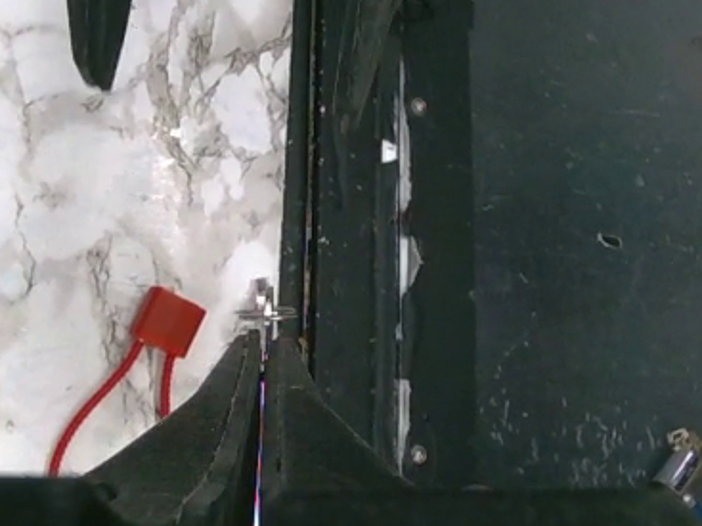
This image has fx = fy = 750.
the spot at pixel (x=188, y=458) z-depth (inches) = 3.4
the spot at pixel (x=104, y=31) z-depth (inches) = 5.4
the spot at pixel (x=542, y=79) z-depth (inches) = 23.7
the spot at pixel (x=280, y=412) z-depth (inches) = 4.0
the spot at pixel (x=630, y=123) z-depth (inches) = 25.3
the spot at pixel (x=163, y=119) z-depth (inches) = 17.6
